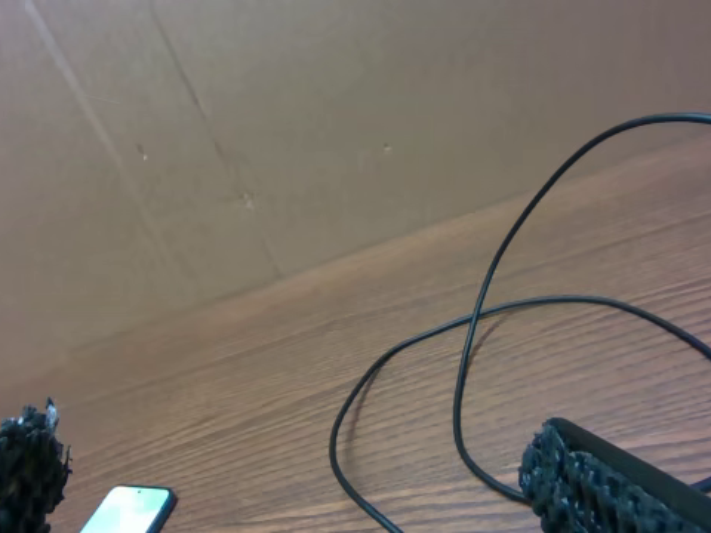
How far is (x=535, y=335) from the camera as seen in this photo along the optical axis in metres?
0.383

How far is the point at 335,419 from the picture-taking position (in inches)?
14.97

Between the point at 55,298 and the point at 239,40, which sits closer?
the point at 239,40

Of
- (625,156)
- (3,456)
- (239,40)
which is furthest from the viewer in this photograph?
(625,156)

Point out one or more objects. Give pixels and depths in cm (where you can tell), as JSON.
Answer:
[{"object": "phone", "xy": [126, 513]}, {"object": "charger", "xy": [504, 310], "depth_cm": 42.5}]

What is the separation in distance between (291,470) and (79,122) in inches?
19.92

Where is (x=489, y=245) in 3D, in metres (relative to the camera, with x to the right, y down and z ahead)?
(0.141, -0.023, 0.529)

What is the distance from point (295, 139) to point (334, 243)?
14.3 cm

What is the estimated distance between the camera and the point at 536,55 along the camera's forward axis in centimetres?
54.0

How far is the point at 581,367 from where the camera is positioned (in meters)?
0.340

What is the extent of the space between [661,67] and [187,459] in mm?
619

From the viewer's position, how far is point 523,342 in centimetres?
38.1

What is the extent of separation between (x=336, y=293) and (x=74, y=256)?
39.7 centimetres

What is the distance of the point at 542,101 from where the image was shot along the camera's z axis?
1.839ft

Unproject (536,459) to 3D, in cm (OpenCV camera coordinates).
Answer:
(3.6, 3.9, 10.1)

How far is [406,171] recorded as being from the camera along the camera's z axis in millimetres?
596

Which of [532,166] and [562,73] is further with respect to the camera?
[532,166]

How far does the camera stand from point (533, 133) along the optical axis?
575 mm
